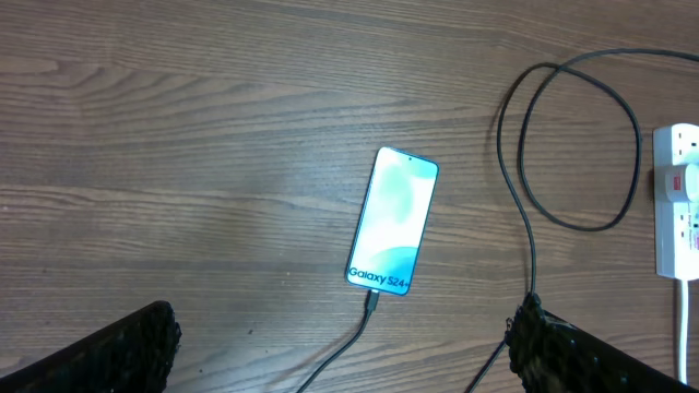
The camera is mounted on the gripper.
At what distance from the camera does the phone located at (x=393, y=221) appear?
About 15.8 inches
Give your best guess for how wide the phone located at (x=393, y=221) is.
About 3.0 inches
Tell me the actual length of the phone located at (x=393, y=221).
About 6.2 inches
